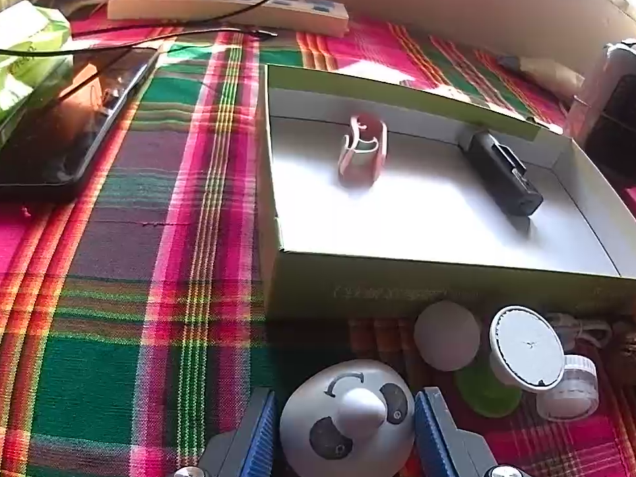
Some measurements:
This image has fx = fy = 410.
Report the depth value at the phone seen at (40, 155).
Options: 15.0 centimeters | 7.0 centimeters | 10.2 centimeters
15.0 centimeters
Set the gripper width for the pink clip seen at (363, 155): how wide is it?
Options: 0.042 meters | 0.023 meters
0.023 meters
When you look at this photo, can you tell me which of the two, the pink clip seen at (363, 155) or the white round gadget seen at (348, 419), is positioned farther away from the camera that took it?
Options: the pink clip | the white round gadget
the pink clip
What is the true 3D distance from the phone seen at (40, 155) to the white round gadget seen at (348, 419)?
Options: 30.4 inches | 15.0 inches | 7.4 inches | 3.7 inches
7.4 inches
